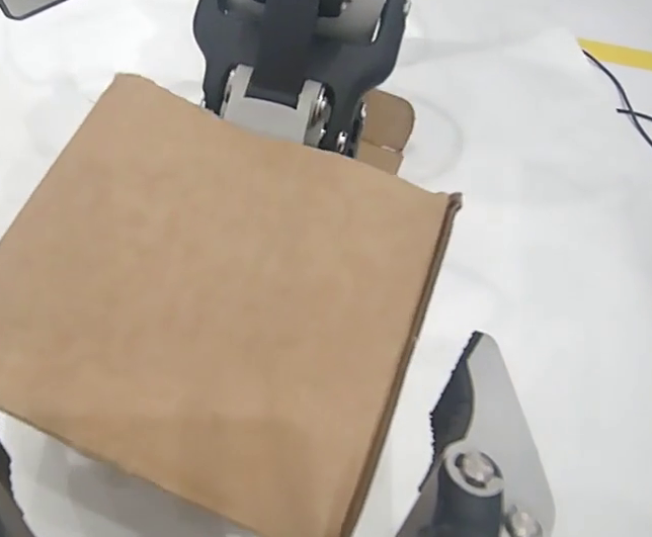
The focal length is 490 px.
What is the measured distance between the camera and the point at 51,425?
7.6 cm

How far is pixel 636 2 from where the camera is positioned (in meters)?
1.880

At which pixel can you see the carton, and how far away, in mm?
[205, 316], 93 mm

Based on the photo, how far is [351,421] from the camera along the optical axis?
3.68 inches

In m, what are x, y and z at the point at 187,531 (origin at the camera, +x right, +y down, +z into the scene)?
(-0.042, 0.083, 0.141)

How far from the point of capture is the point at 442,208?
12.2 cm

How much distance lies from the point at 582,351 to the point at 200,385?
0.194m

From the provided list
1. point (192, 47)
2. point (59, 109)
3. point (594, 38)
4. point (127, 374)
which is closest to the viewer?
point (127, 374)

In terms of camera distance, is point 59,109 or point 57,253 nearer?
point 57,253

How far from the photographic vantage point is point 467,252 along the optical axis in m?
0.242

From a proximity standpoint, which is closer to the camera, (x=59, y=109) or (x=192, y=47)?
(x=59, y=109)

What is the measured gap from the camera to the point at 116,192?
0.101m

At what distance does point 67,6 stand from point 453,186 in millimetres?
236

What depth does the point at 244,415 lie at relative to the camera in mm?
87

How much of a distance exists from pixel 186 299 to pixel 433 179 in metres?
0.194

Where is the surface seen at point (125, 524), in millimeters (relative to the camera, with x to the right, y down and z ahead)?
(-61, 80, 136)

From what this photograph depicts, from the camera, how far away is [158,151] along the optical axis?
4.18 inches

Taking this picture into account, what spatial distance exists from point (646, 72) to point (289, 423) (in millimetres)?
1897
